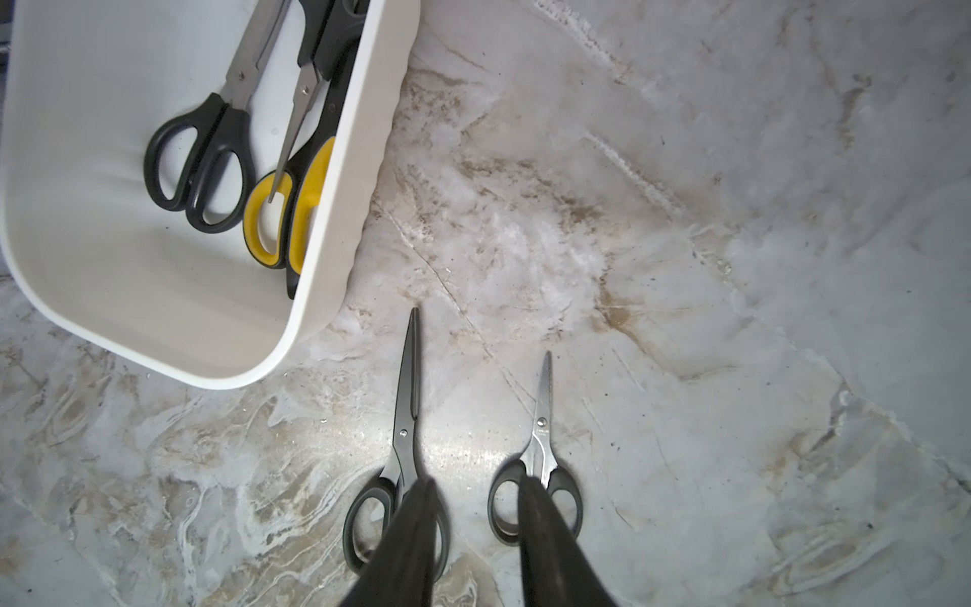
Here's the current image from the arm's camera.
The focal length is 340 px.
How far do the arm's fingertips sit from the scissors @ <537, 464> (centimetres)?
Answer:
13.4 centimetres.
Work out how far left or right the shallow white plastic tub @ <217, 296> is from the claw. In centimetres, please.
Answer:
17.9 centimetres to the left.
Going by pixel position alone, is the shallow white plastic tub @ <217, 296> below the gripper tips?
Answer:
No.
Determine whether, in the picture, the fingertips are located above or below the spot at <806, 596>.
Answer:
Above.
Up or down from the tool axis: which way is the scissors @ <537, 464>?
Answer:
Down.
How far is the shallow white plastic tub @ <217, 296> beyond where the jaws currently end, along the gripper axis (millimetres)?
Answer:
144 millimetres.
